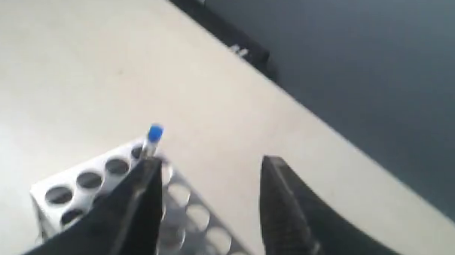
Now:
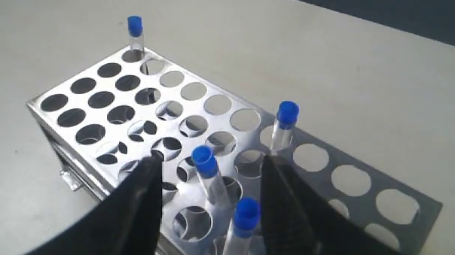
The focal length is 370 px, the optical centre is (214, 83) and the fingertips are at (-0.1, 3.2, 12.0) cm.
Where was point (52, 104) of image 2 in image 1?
[56, 197]
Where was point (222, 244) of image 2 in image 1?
out of view
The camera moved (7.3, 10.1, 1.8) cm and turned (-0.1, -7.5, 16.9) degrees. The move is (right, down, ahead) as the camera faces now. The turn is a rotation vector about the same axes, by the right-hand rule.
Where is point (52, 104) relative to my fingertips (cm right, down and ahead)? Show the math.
In image 1: (56, 197)
Lens distortion: small
Corrected for the turn = (56, 197) rotated by (0.1, 7.5, -16.9) degrees = (147, 224)
Disparity in y = 224 − 104 = 120 px
Pixels from centre = 224 − 83 = 141 px
Depth = (focal length × move down − pixels from centre × move ahead) / disparity = (370 × 10.1 − 141 × 1.8) / 120 = (3737 − 253.8) / 120 = 3483.2 / 120 = 29.0 cm
Right of the camera = (x − centre x) × depth / focal length = (52 − 214) × 29.0 / 370 = -12.7 cm
Down from the camera = (y − centre y) × depth / focal length = (104 − 83) × 29.0 / 370 = 1.6 cm
From the fingertips = (right, down, depth) − fingertips = (-12.7, 1.6, 29.0) − (-0.1, 3.2, 12.0) = (-12.6, -1.6, 17.0) cm
Between the fingers? no
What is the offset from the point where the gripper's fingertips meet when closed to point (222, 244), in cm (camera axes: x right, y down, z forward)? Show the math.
In image 1: out of view, so can't triangulate
Depth by eye ≈ 19.4 cm
Right of the camera = (x − centre x) × depth / focal length = (222 − 214) × 19.4 / 370 = 0.4 cm
Down from the camera = (y − centre y) × depth / focal length = (244 − 83) × 19.4 / 370 = 8.4 cm
From the fingertips = (right, down, depth) − fingertips = (0.4, 8.4, 19.4) − (-0.1, 3.2, 12.0) = (0.5, 5.2, 7.4) cm
Between the fingers? no
